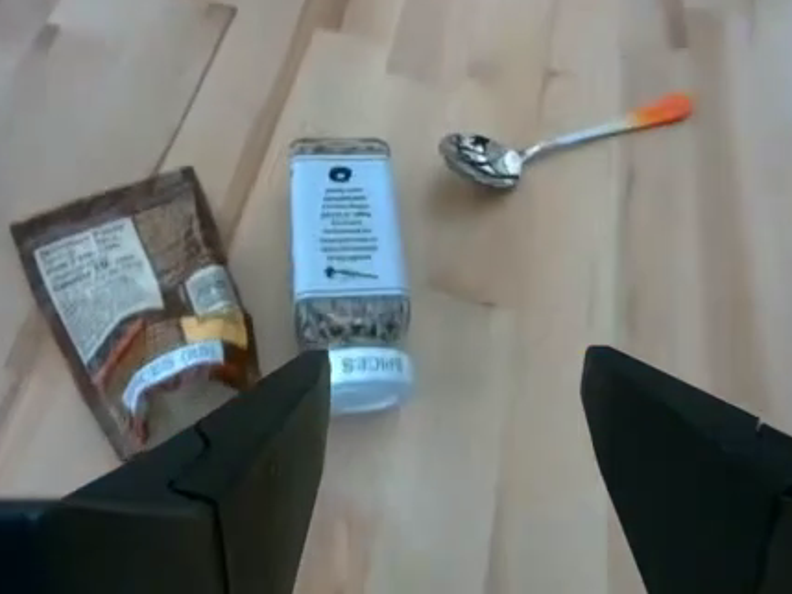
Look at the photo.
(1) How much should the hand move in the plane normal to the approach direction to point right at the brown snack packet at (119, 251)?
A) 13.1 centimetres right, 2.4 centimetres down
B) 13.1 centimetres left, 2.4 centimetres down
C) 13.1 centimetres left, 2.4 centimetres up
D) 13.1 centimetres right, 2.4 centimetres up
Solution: B
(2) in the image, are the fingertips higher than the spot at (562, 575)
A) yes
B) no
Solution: A
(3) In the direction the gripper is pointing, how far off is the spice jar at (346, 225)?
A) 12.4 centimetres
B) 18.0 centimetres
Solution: A
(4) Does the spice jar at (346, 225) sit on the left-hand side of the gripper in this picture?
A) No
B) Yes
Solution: B
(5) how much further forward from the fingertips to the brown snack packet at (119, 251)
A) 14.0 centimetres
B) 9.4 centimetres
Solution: A
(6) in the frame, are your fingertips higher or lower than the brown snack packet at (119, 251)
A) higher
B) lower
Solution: B
